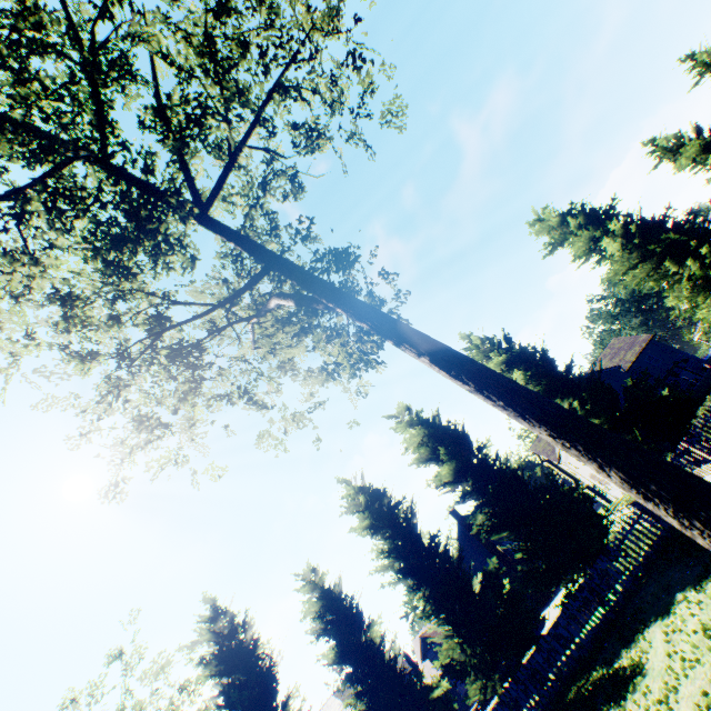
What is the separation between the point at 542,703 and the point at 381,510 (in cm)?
949

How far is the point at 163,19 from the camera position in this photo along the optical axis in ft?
26.7

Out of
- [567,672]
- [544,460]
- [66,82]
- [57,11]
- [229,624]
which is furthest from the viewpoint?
[544,460]

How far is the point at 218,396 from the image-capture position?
11.7 metres

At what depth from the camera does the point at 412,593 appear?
1700cm

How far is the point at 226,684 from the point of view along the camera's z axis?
17.7 metres

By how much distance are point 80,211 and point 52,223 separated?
1.25 m

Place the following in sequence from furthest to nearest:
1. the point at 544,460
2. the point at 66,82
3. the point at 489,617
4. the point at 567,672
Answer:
the point at 544,460
the point at 489,617
the point at 567,672
the point at 66,82

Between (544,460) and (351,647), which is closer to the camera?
(351,647)

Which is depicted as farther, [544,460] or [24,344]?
[544,460]

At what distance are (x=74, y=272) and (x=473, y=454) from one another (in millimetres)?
18399

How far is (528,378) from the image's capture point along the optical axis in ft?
61.7

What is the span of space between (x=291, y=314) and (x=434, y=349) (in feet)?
18.5

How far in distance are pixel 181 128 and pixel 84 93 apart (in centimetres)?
253

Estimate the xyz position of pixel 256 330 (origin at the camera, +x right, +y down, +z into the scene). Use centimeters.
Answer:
(-409, -103, 1461)

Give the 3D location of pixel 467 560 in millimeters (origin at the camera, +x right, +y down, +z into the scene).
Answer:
(12661, 23243, 40312)

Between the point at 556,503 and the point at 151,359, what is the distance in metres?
16.9

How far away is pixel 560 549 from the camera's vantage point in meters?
14.3

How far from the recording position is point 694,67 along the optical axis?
2353cm

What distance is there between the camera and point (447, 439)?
18156mm

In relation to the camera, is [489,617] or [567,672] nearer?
[567,672]

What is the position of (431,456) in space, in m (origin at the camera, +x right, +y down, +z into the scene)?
(3.86, 5.10, 18.05)

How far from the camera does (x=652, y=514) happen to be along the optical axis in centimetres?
1291
